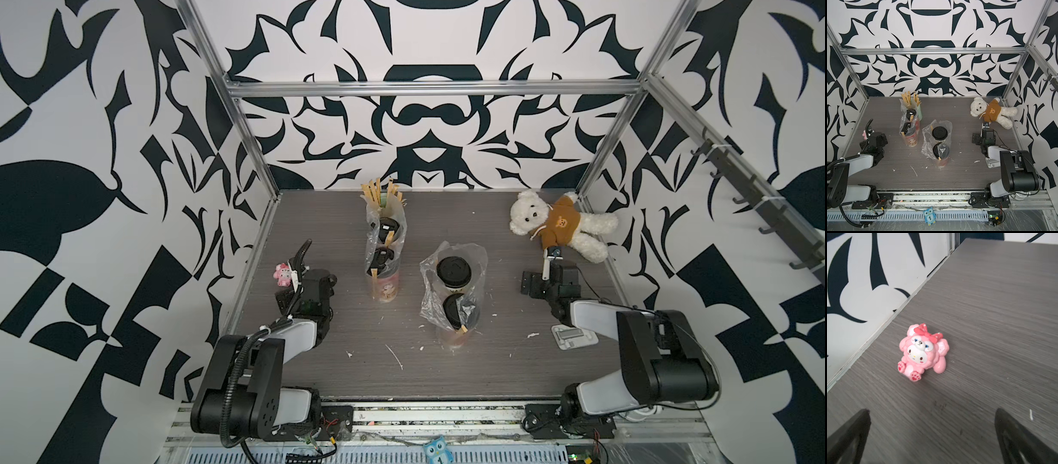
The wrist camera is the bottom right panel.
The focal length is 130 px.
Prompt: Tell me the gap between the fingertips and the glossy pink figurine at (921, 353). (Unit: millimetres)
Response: 72

